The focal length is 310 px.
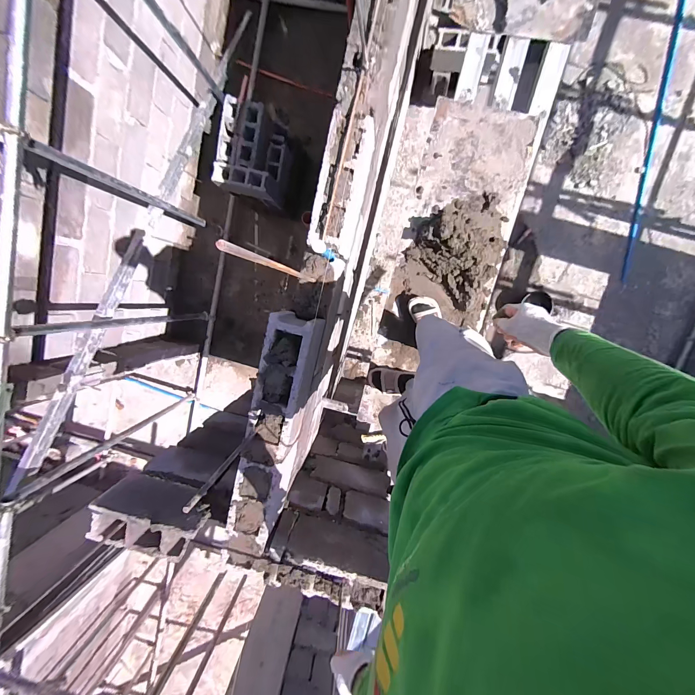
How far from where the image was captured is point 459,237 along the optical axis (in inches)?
44.27

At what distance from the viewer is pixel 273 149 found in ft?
6.779

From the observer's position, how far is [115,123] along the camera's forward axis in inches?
69.51

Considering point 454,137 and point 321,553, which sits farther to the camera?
point 454,137

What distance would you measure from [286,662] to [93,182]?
9.853ft

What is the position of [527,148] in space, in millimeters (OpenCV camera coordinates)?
(671, -740, 1152)

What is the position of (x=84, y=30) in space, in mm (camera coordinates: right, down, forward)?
(-1264, -1519, 1486)

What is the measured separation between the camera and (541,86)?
112.3 centimetres

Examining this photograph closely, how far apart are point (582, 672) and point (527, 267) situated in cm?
287.4

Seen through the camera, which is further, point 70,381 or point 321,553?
point 70,381

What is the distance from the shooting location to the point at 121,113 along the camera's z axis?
5.839ft

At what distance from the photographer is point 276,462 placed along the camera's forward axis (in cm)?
86.8

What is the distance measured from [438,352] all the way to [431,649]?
53.6 cm

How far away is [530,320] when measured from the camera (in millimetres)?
546

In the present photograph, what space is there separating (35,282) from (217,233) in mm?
1295

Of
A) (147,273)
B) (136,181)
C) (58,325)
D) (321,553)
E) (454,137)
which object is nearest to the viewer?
(321,553)

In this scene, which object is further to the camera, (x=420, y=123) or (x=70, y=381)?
(x=420, y=123)

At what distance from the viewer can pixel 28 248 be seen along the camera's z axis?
4.854ft

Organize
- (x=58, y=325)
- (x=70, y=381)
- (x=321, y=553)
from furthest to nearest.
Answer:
(x=70, y=381) > (x=58, y=325) > (x=321, y=553)

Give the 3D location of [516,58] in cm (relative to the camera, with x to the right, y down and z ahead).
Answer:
(60.5, -103.8, 111.1)

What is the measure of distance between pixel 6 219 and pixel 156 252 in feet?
4.205

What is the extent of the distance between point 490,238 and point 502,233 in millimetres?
54

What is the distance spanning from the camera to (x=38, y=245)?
1.523m
